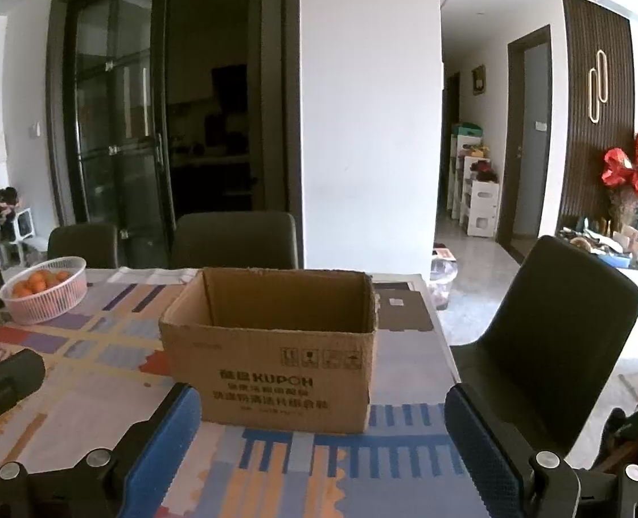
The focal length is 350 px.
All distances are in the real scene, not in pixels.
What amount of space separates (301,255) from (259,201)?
16.44 inches

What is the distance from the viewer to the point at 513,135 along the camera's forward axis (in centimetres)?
299.7

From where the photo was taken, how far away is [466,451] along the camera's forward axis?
0.088 meters

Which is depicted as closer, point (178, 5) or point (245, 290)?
point (245, 290)

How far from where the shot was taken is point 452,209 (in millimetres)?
4125

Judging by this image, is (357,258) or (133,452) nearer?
(133,452)

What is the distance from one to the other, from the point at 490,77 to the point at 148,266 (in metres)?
3.870

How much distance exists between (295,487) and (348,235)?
133.6 centimetres

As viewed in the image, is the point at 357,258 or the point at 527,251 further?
the point at 527,251

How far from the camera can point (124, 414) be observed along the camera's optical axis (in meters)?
0.397

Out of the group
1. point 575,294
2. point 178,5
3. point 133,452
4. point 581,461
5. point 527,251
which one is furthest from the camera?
point 527,251

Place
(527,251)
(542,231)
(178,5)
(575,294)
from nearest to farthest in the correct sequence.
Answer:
(575,294)
(178,5)
(542,231)
(527,251)

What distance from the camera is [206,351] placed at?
347 millimetres

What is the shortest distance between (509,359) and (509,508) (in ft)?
2.736

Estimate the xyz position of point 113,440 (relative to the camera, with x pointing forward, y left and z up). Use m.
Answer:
(0.350, 0.267, -0.227)

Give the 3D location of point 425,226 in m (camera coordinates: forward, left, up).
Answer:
(1.541, -0.484, 0.153)

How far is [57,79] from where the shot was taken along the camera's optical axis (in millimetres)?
1482

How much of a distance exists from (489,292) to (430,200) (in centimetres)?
121.1

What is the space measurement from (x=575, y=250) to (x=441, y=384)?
493mm

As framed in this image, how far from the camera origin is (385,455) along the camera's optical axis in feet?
1.150

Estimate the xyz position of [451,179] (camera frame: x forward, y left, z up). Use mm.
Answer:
(4111, -1643, 1015)

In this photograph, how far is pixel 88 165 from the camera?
174.3 cm

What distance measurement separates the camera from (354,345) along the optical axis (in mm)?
326
